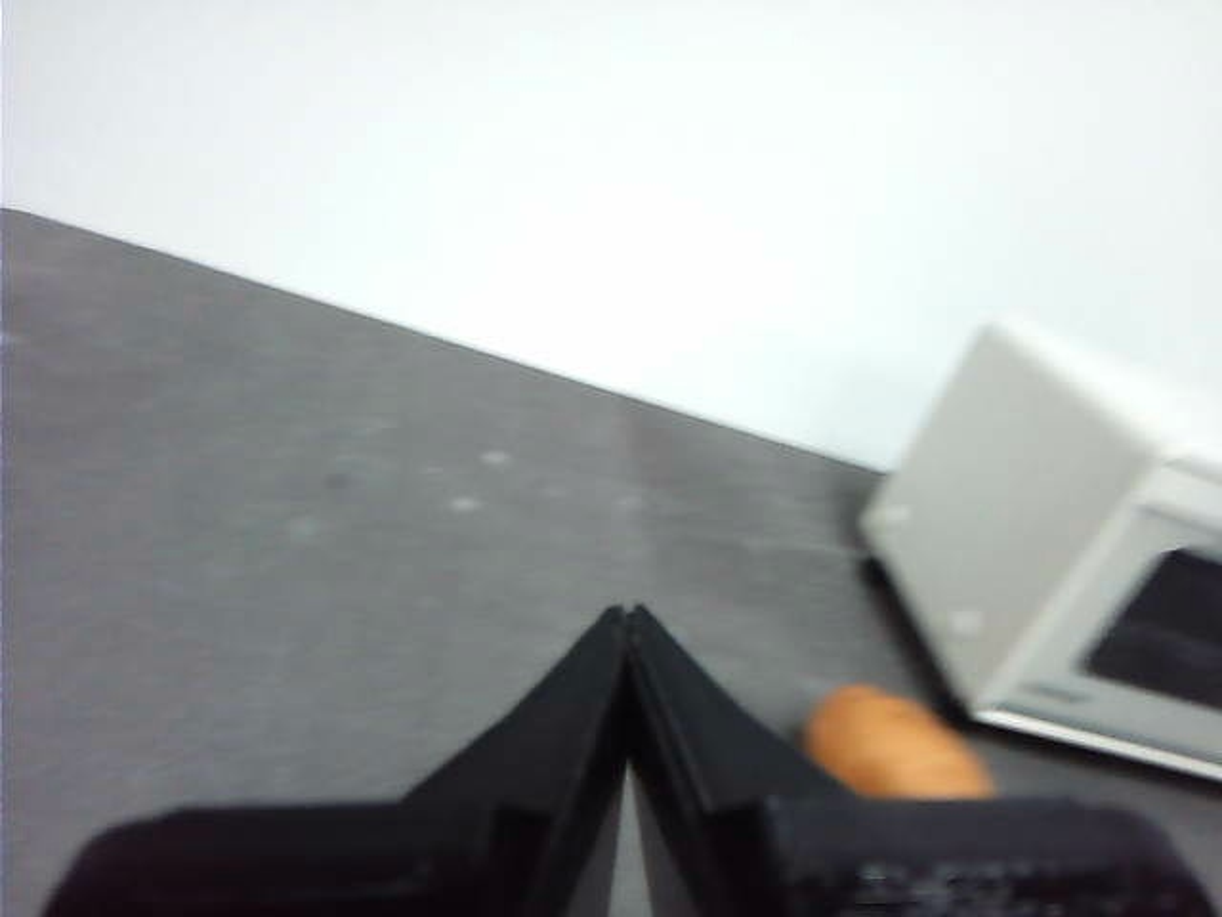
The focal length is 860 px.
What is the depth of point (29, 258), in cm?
60.6
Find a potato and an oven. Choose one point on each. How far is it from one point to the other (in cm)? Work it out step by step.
Potato: at (896, 747), depth ≈ 39.8 cm
Oven: at (1060, 537), depth ≈ 46.2 cm
Gap in the image plane ≈ 14.0 cm
Depth gap = 46.2 − 39.8 = 6.4 cm
Straight-line distance = √(gap in the image plane² + depth gap²) = √(14.0² + 6.4²) = 15.4 cm
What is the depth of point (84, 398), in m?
0.488
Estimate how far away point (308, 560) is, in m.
0.436
